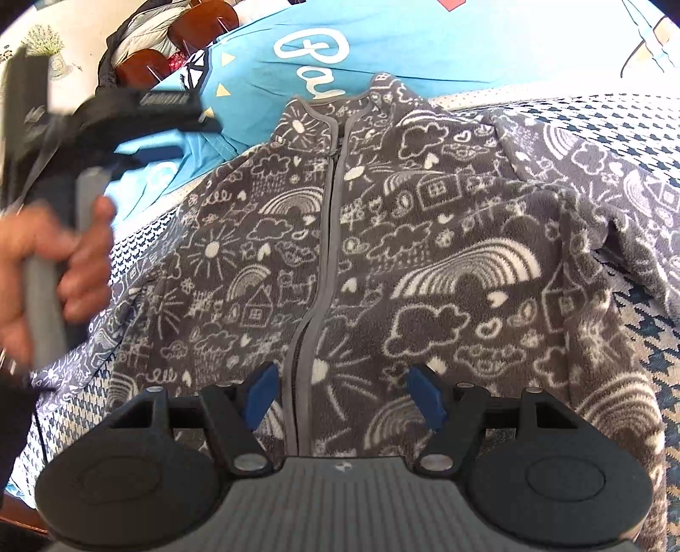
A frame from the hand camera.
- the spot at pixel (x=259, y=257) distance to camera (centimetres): 24.8
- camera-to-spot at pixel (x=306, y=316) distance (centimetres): 19.6
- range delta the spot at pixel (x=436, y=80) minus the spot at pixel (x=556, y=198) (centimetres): 14.5
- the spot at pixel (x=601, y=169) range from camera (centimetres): 17.1
